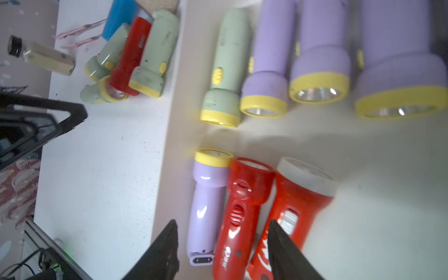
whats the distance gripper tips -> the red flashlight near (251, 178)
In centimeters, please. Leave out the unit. 5.7
